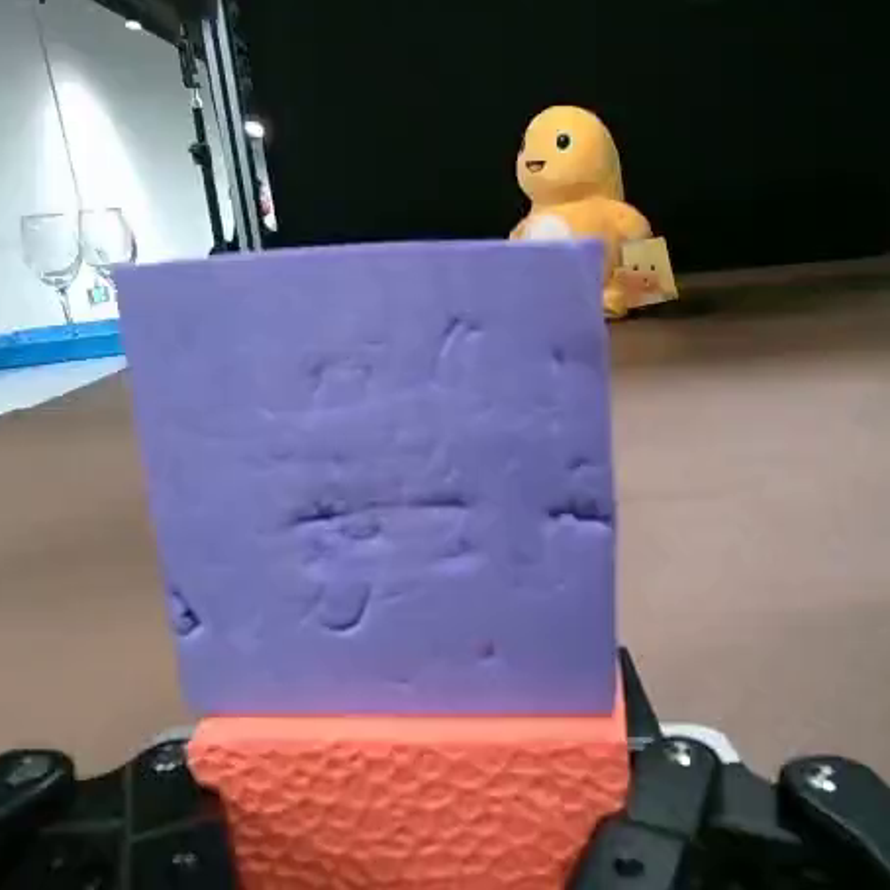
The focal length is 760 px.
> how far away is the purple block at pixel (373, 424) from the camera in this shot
About 3.5 inches.
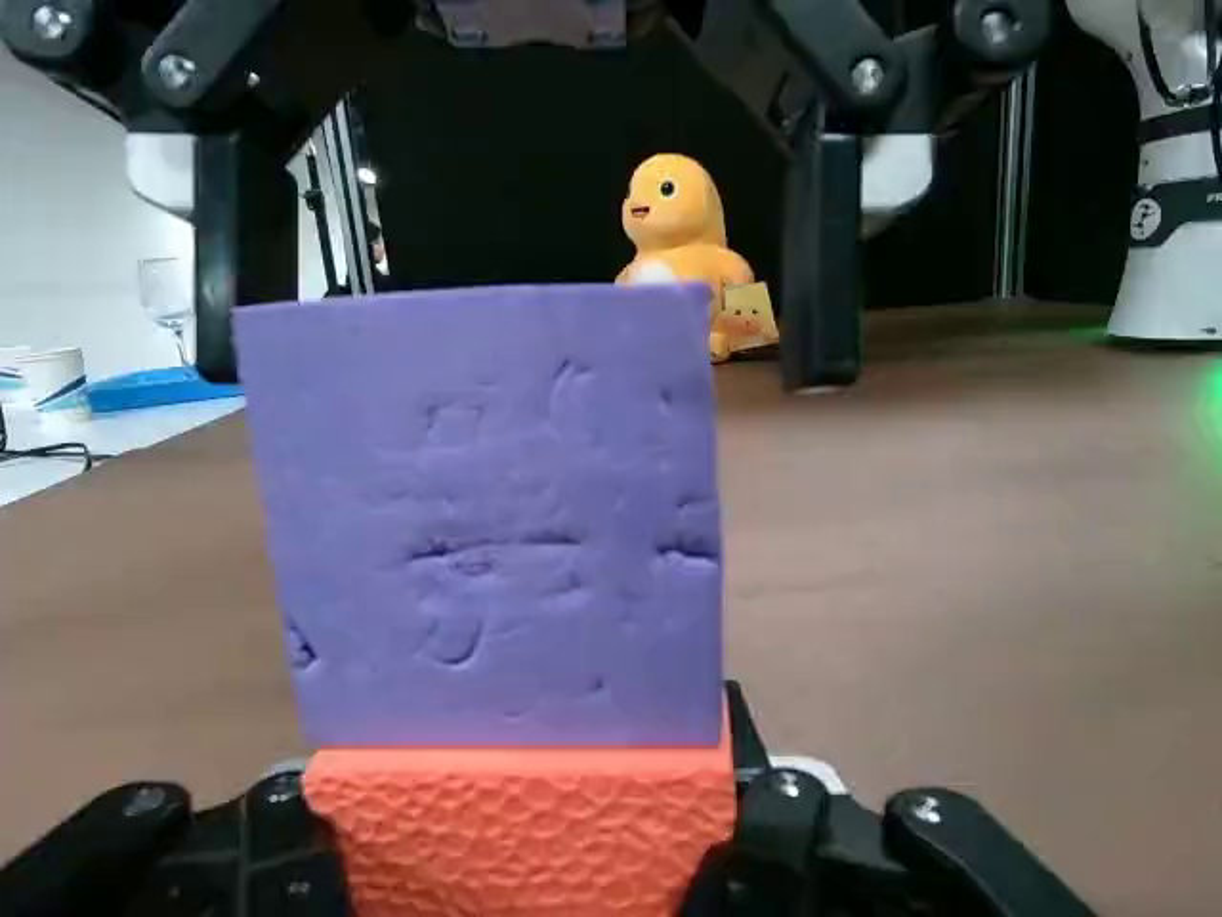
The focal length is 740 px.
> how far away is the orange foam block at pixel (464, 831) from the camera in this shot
About 3.9 inches.
